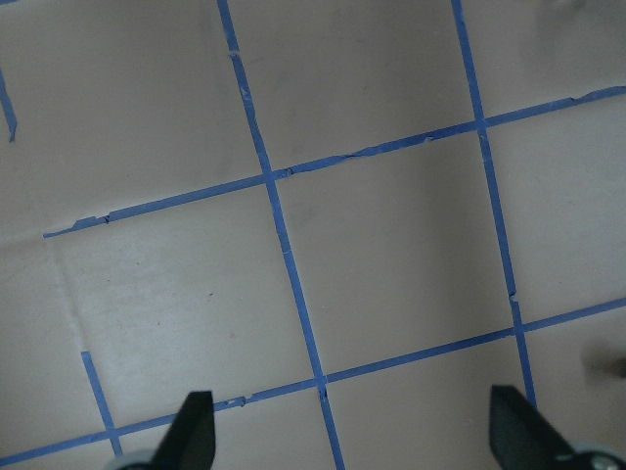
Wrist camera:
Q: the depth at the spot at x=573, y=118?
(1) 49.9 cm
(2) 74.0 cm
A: 1
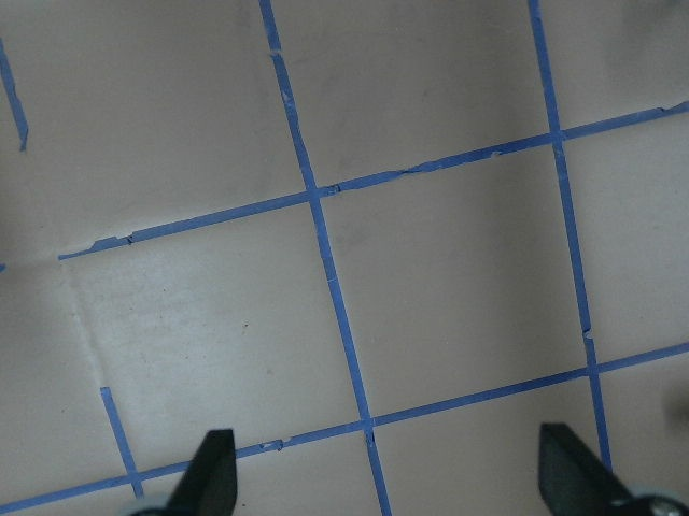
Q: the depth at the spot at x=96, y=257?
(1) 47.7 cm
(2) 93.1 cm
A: 1
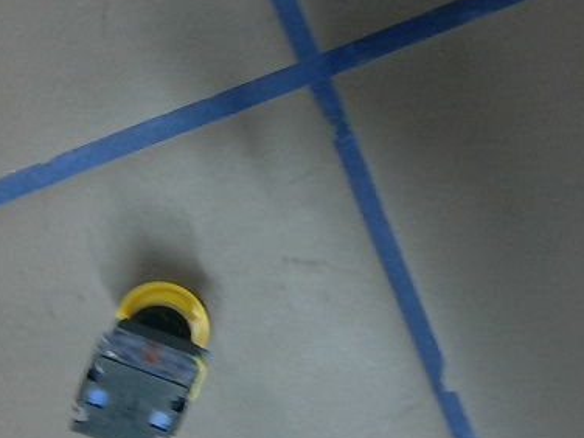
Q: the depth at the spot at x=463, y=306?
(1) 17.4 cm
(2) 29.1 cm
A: 2
